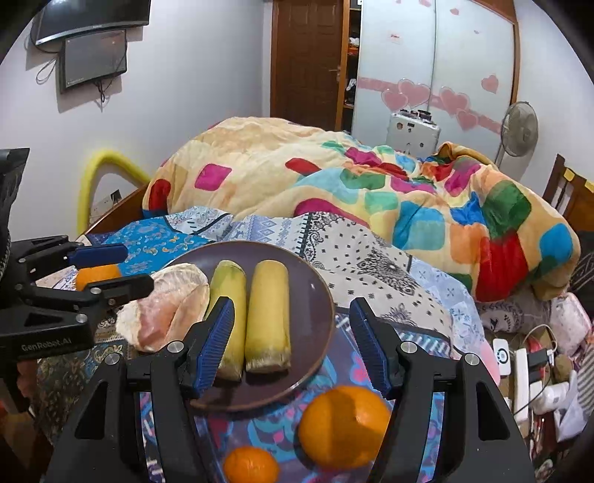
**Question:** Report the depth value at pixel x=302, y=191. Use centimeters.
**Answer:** 42.4 cm.

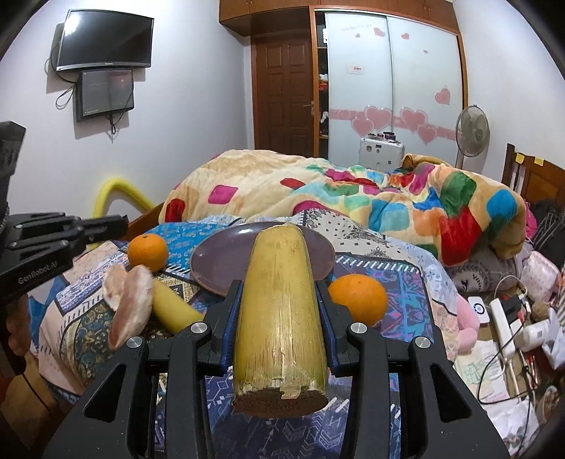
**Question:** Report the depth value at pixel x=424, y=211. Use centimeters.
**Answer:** 51.1 cm.

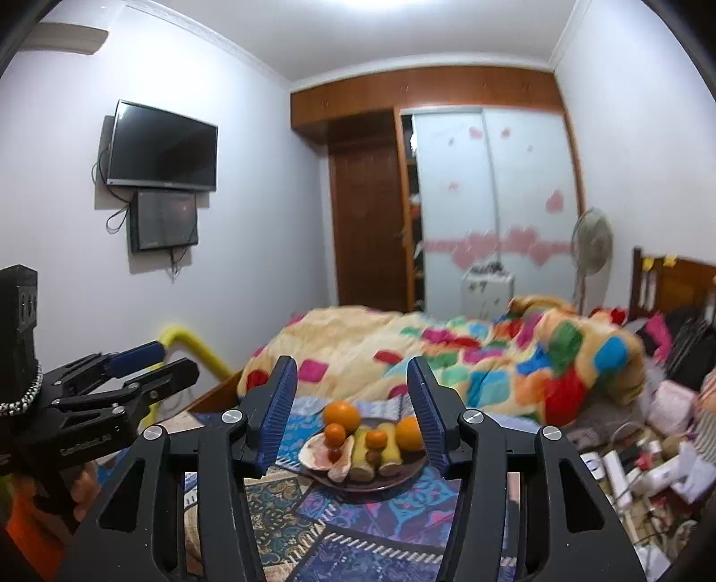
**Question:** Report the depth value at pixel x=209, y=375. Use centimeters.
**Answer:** 146.0 cm.

